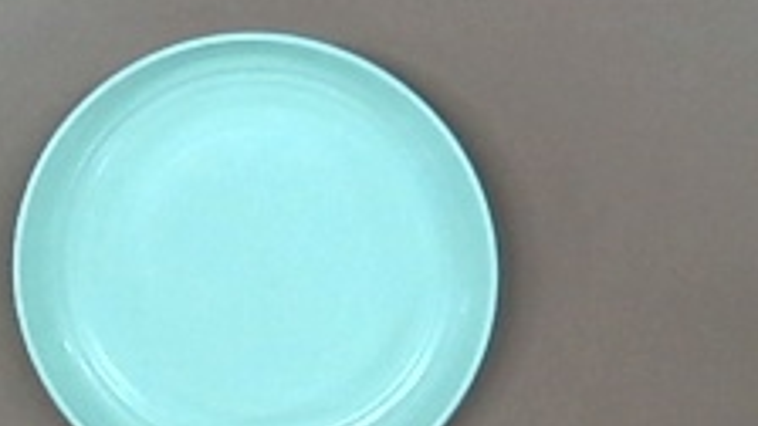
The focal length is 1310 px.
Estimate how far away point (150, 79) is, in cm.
52.9
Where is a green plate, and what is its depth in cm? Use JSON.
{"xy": [258, 268], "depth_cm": 55.5}
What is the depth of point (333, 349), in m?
0.560
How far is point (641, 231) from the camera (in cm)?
55.2
